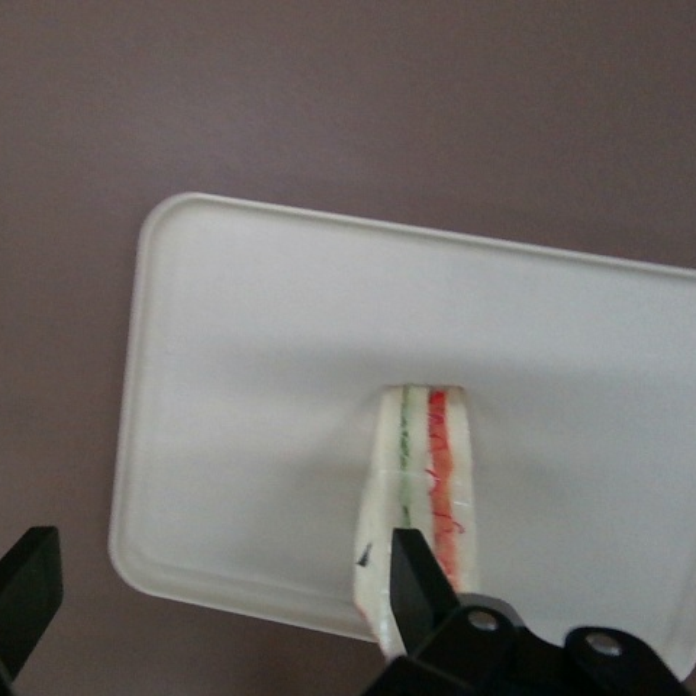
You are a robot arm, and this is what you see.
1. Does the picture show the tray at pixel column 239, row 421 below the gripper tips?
no
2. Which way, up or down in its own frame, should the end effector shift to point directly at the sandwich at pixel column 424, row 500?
down
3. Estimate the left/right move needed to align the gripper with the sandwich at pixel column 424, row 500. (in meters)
0.093 meters to the right
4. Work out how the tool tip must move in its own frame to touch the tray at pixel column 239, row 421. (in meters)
0.007 meters to the left, then 0.022 meters down, then 0.196 meters forward
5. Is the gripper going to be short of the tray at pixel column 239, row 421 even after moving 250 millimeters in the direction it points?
no
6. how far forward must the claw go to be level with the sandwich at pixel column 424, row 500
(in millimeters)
128 millimeters
